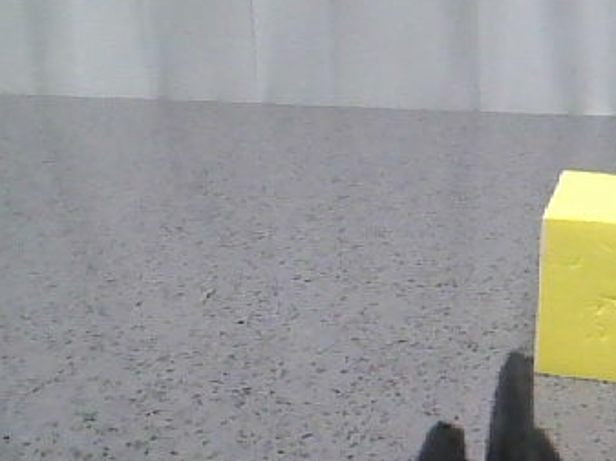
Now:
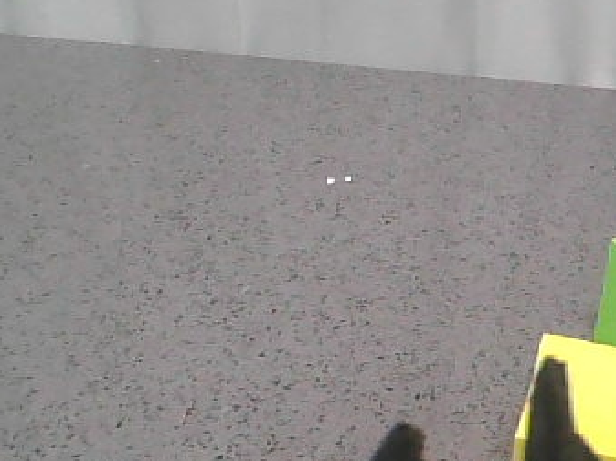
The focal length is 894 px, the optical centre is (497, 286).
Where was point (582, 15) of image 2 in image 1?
[578, 47]
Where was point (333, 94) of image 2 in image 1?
[346, 122]
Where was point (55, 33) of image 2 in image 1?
[84, 94]
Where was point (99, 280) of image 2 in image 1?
[120, 224]
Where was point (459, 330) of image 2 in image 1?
[478, 247]
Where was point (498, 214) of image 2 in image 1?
[509, 183]
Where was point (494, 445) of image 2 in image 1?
[519, 312]
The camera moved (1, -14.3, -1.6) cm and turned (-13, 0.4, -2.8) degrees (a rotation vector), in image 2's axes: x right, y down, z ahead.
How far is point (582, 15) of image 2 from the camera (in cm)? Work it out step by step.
Same point in image 1: (578, 47)
Lens distortion: small
With the camera's turn undone = (578, 47) rotated by (13, -0.4, 2.8) degrees = (597, -184)
Disparity in y = -184 - 15 = -199 px
Pixels from centre = -184 - 286 = -470 px
Depth = (focal length * move down - pixels from centre * move ahead) / disparity = (894 * (-14.3) - (-470) * (-1.6)) / (-199) = (-12784.2 - 752) / (-199) = -13536.2 / (-199) = 68.0 cm
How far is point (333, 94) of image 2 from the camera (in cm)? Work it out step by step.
Same point in image 1: (346, 122)
Lens distortion: small
With the camera's turn undone = (346, 122) rotated by (13, -0.4, 2.8) degrees = (342, -109)
Disparity in y = -109 - 94 = -203 px
Pixels from centre = -109 - 286 = -395 px
Depth = (focal length * move down - pixels from centre * move ahead) / disparity = (894 * (-14.3) - (-395) * (-1.6)) / (-203) = (-12784.2 - 632) / (-203) = -13416.2 / (-203) = 66.1 cm
